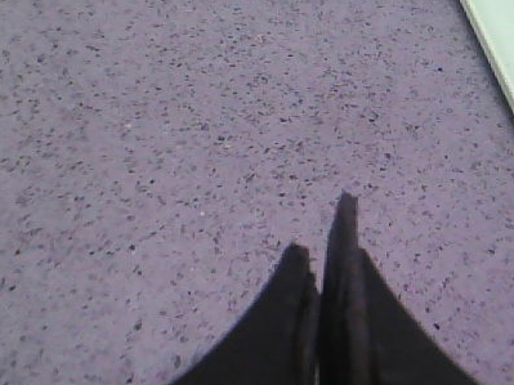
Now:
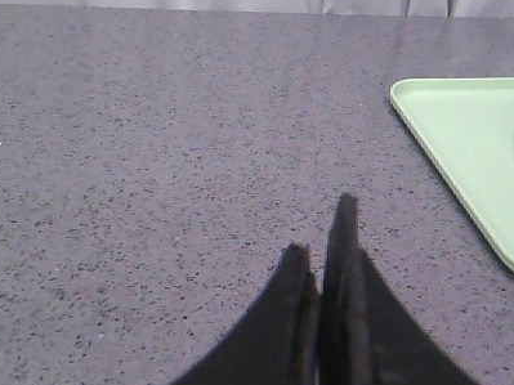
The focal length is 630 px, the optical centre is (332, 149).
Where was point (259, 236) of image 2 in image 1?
[238, 127]
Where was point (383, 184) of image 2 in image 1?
[405, 56]
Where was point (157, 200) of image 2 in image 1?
[106, 63]
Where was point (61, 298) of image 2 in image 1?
out of view
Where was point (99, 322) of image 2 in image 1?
[18, 251]
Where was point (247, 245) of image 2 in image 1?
[221, 140]
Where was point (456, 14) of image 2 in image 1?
out of view
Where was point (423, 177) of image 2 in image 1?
[457, 46]
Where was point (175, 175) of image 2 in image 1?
[132, 26]
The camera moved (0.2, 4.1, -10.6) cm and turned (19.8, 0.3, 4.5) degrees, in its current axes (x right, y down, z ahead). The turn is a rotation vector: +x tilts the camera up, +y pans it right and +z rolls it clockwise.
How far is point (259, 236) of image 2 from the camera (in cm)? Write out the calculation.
Same point in image 1: (238, 127)
Lens distortion: small
With the camera's turn undone = (238, 127) rotated by (-19.8, -0.3, -4.5) degrees = (237, 359)
Disparity in y = 359 - 236 = 123 px
Pixels from centre = 359 - 149 = 210 px
Depth = (focal length * move down - pixels from centre * move ahead) / disparity = (630 * 4.1 - 210 * (-10.6)) / 123 = (2583 - (-2226)) / 123 = 4809 / 123 = 39.1 cm
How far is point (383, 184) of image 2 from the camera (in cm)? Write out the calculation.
Same point in image 1: (405, 56)
Lens distortion: small
With the camera's turn undone = (405, 56) rotated by (-19.8, -0.3, -4.5) degrees = (403, 270)
Disparity in y = 270 - 184 = 86 px
Pixels from centre = 270 - 149 = 121 px
Depth = (focal length * move down - pixels from centre * move ahead) / disparity = (630 * 4.1 - 121 * (-10.6)) / 86 = (2583 - (-1282.6)) / 86 = 3865.6 / 86 = 44.9 cm
